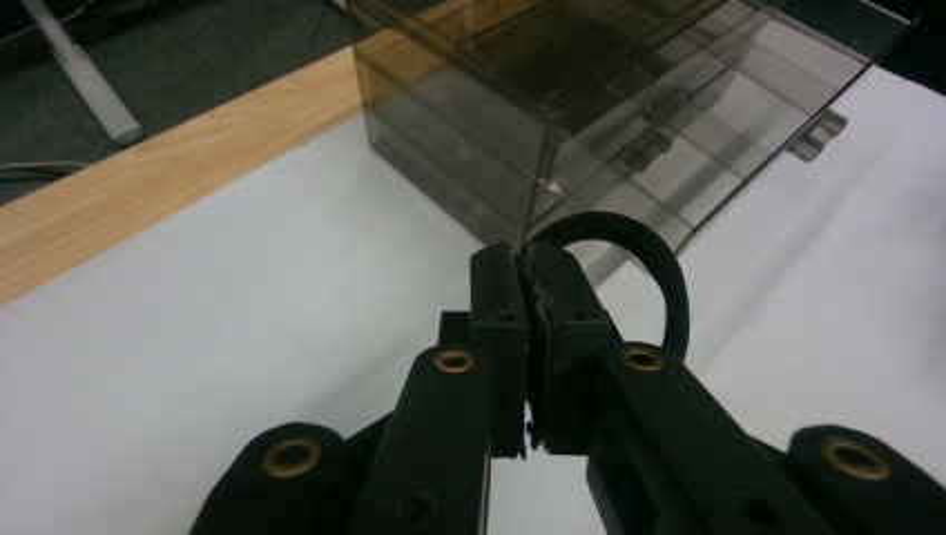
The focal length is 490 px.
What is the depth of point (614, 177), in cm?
18.6
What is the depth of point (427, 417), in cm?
6.1
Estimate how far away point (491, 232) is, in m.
0.268
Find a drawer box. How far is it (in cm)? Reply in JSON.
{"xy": [623, 101], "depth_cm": 22.3}
